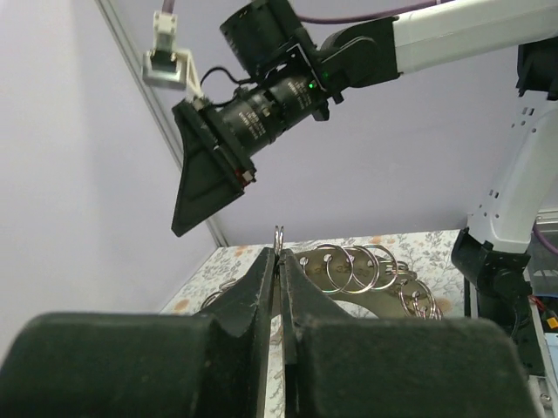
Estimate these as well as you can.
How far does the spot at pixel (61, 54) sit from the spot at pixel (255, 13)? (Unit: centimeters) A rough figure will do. 68 centimeters.
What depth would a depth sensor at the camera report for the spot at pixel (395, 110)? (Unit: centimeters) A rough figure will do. 72 centimeters.
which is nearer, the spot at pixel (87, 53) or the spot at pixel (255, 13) The spot at pixel (255, 13).
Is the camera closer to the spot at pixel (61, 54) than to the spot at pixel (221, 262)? Yes.
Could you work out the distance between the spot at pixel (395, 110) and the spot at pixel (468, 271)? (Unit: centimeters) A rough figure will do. 40 centimeters.
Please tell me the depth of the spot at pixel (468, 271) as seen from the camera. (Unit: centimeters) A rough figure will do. 46 centimeters.
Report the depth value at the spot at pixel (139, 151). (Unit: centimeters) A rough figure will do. 91 centimeters.
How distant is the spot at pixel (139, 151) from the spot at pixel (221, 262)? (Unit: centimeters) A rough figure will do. 39 centimeters.
